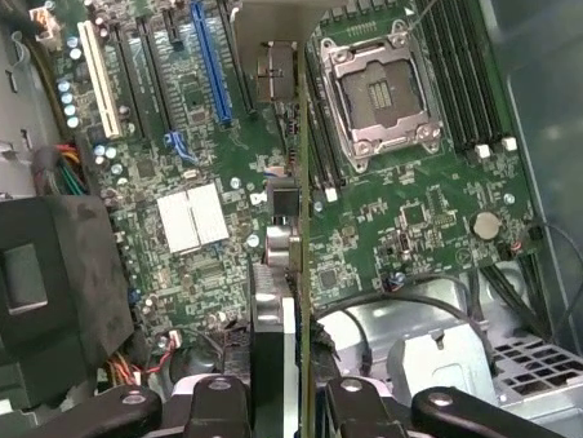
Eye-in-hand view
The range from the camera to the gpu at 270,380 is 5.2 inches.
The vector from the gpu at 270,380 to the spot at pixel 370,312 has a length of 10.7 inches.
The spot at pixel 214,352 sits 14.7 inches from the camera.
